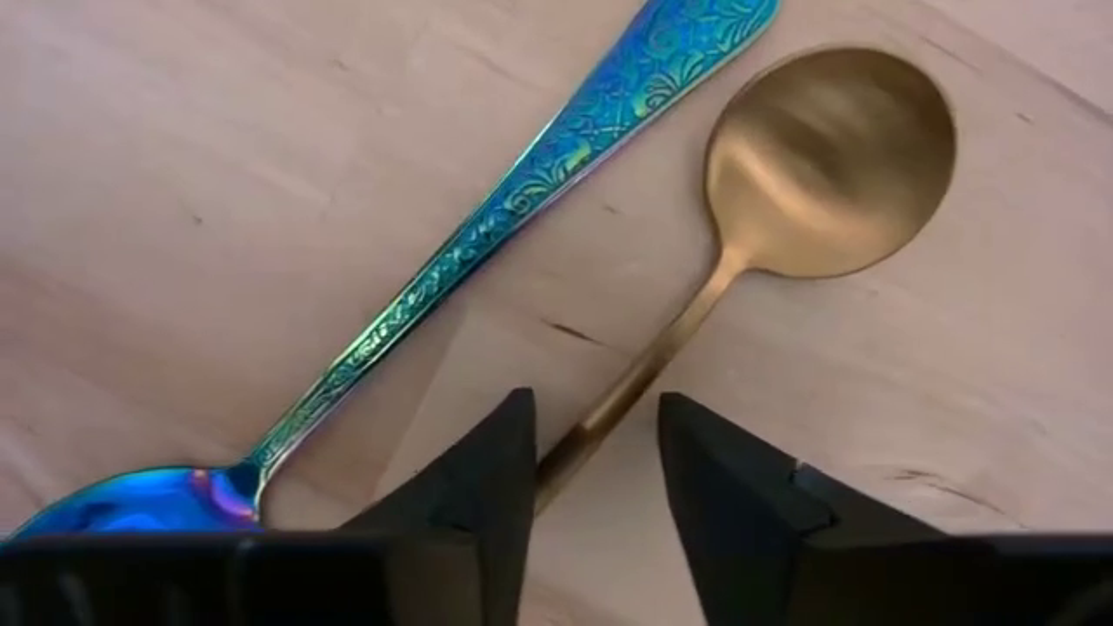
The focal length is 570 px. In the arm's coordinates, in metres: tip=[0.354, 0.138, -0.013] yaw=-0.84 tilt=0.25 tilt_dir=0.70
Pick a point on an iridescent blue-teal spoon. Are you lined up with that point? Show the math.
Iridescent blue-teal spoon: at (524, 209)
Spot straight below the gripper: (607, 412)
Error right in the picture: about -0.016 m
Error up in the picture: about 0.038 m
Picture right, in the arm's axes = (cos(yaw), sin(yaw)) = (cos(-0.84), sin(-0.84)) = (0.667, -0.745)
Picture up, in the arm's axes = (-sin(yaw), cos(yaw)) = (0.745, 0.667)
Move = error right * picture right + error up * picture up = -0.016 * (0.667, -0.745) + 0.038 * (0.745, 0.667) = (0.018, 0.037) m
Target = tip + move = (0.354, 0.138) + (0.018, 0.037) = (0.372, 0.175) m
Length of the move = sqrt(0.018^2 + 0.037^2) = 0.041 m
Lined up (within 0.02 m)? 0.041 >= 0.02, so no
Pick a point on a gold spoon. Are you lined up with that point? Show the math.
Gold spoon: at (833, 153)
Spot straight below the gripper: (607, 412)
Error right in the picture: about 0.038 m
Error up in the picture: about 0.048 m
Picture right, in the arm's axes = (cos(yaw), sin(yaw)) = (cos(-0.84), sin(-0.84)) = (0.667, -0.745)
Picture up, in the arm's axes = (-sin(yaw), cos(yaw)) = (0.745, 0.667)
Move = error right * picture right + error up * picture up = 0.038 * (0.667, -0.745) + 0.048 * (0.745, 0.667) = (0.061, 0.004) m
Target = tip + move = (0.354, 0.138) + (0.061, 0.004) = (0.415, 0.142) m
Length of the move = sqrt(0.061^2 + 0.004^2) = 0.061 m
Lined up (within 0.02 m)? 0.061 >= 0.02, so no
